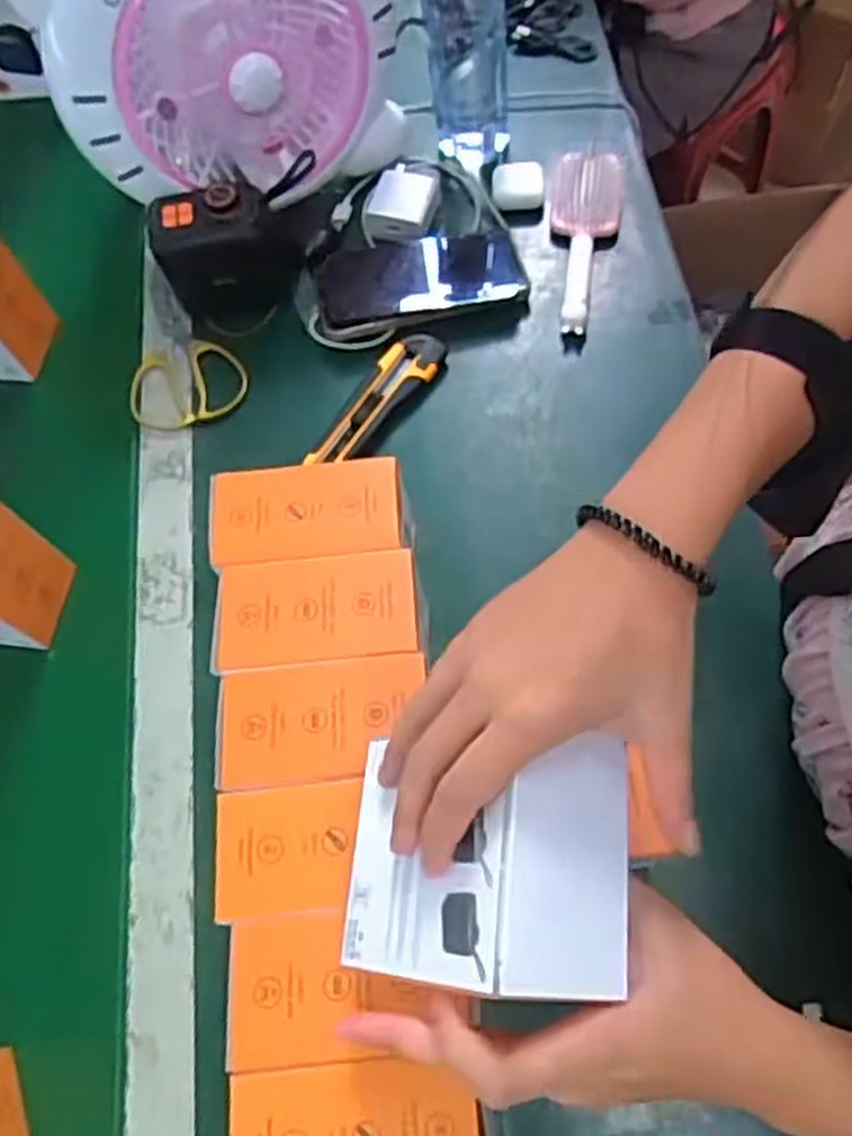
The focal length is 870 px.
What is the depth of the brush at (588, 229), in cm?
71.1
